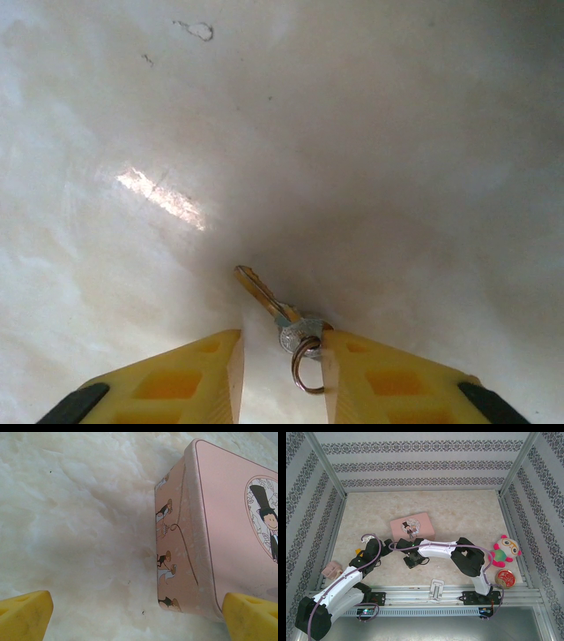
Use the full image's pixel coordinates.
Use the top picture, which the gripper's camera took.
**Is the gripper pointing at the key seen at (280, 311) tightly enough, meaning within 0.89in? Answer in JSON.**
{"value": true}

